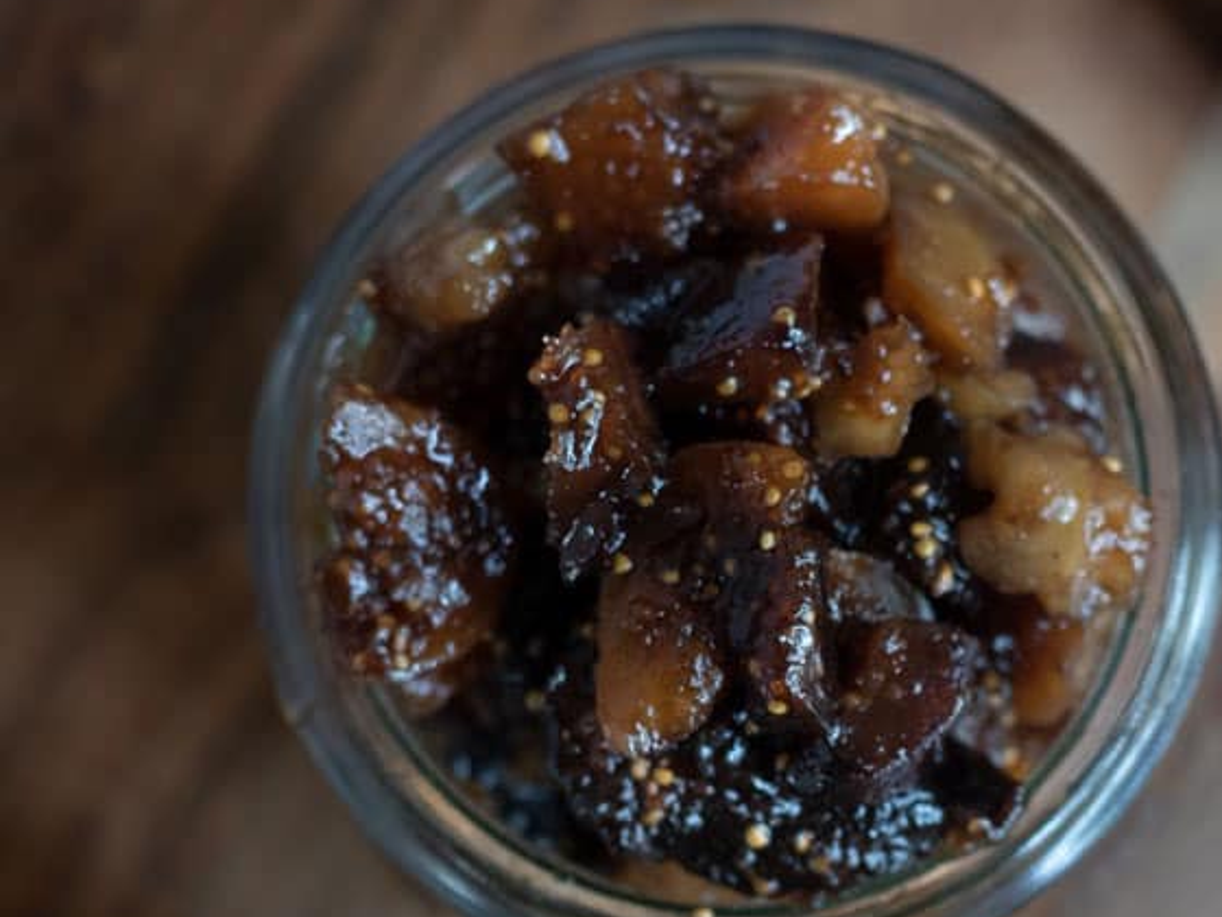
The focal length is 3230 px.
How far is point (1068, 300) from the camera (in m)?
0.255
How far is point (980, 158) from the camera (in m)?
0.257
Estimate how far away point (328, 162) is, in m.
0.306
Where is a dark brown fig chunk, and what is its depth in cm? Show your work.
Position in the image: (738, 804)
Opposite edges: (555, 765), (935, 843)
Size in the image = √((935 − 555)² + (843 − 765)²) = 388 px
True size ≈ 2.8 cm
Distance from the camera = focal length × true size ÷ size in the image = 3230 × 2.8 ÷ 388 = 23.3 cm
